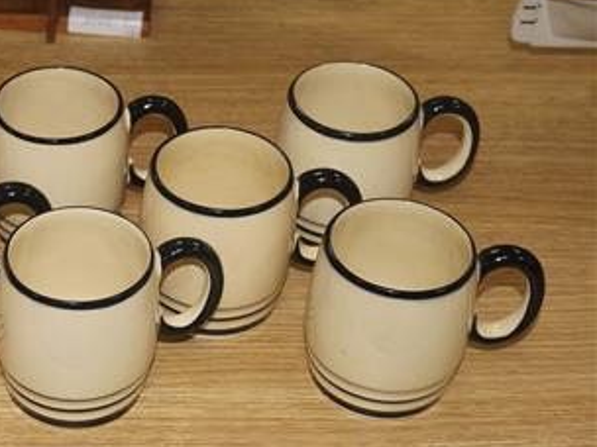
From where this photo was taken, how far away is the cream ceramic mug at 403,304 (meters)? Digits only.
1.26
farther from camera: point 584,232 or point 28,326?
point 584,232
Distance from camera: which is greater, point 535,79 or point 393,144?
point 535,79
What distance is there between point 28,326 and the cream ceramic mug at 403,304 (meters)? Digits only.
0.21
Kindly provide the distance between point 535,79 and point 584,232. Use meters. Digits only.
0.19
